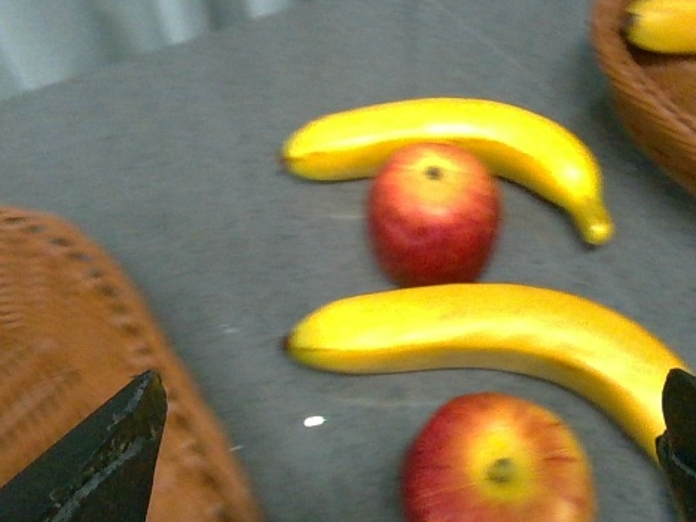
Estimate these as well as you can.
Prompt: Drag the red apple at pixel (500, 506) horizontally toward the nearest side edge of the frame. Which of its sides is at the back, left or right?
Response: left

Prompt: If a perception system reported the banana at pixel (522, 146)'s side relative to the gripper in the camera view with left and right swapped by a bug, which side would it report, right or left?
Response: left

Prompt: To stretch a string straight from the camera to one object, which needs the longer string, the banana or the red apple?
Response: the banana

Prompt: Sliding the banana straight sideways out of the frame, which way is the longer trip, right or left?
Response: left

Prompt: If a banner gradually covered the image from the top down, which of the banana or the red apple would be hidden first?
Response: the banana

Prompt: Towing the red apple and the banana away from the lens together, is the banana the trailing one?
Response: no

